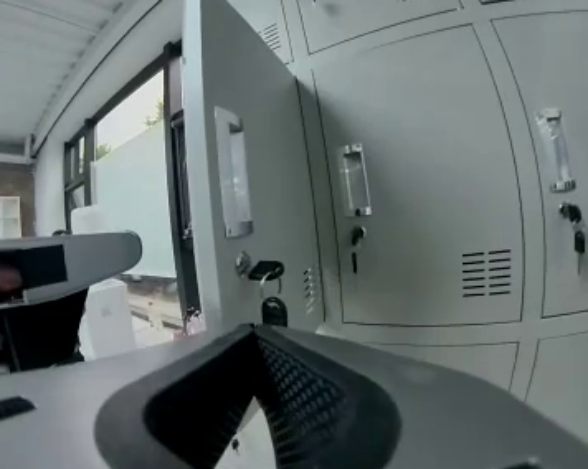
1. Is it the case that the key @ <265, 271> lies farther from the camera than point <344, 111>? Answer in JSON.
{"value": false}
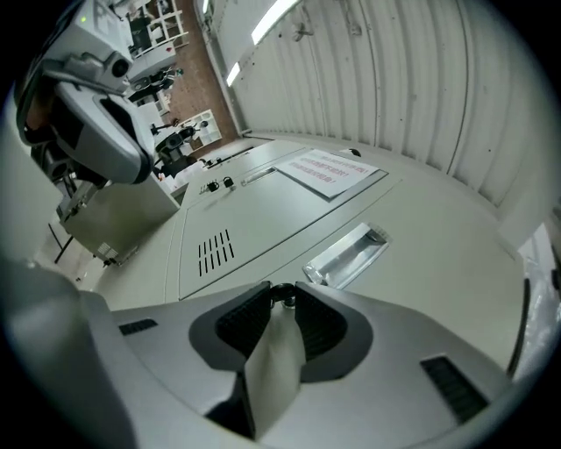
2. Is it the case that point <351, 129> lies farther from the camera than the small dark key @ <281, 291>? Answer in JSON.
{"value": true}
